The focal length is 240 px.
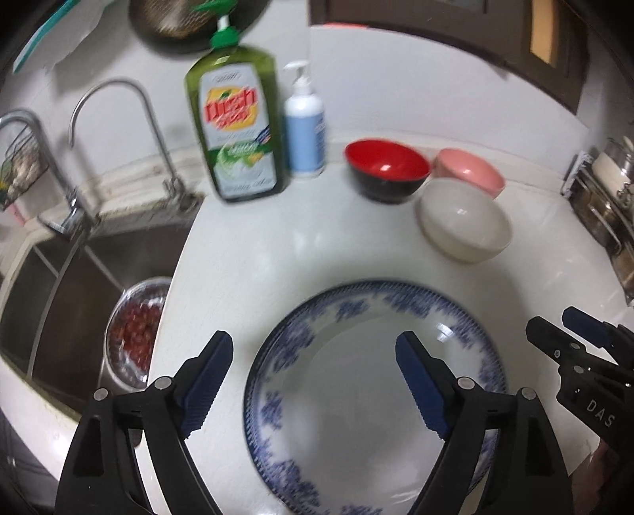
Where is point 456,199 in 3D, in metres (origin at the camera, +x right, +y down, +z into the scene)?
(0.195, -0.096, 0.285)

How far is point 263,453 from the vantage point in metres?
0.129

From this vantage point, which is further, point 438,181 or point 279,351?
point 438,181

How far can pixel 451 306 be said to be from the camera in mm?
196

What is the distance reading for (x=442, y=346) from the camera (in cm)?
18.5

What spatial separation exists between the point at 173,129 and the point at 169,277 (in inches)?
11.43

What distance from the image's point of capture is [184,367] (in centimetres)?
7.8

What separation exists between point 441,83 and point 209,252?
1.466ft

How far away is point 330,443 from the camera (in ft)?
0.475

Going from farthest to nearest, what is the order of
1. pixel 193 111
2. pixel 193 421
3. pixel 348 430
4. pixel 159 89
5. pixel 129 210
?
pixel 129 210 > pixel 159 89 > pixel 193 111 > pixel 348 430 > pixel 193 421

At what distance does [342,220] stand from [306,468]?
271 millimetres

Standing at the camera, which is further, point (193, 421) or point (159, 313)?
point (159, 313)

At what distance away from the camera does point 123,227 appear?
350 mm

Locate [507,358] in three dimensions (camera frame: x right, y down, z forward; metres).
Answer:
(0.201, 0.093, 0.182)

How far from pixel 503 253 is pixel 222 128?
0.401 metres

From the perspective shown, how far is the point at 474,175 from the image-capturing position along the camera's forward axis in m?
0.348

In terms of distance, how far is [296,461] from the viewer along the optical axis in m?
0.129
